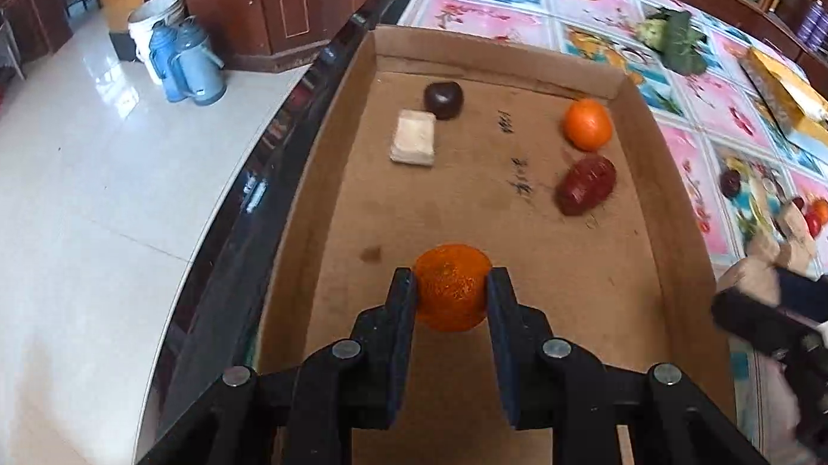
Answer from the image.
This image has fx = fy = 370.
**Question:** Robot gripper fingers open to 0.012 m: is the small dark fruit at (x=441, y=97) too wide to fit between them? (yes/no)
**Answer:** Yes.

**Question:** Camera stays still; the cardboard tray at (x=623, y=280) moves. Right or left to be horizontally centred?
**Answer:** left

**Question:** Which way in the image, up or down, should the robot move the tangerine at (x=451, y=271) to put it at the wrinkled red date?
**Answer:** up

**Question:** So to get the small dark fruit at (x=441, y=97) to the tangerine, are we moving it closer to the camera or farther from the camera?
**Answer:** closer

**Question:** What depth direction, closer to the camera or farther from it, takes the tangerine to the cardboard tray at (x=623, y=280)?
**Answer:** farther

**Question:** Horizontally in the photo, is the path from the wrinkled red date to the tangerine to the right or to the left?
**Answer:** left

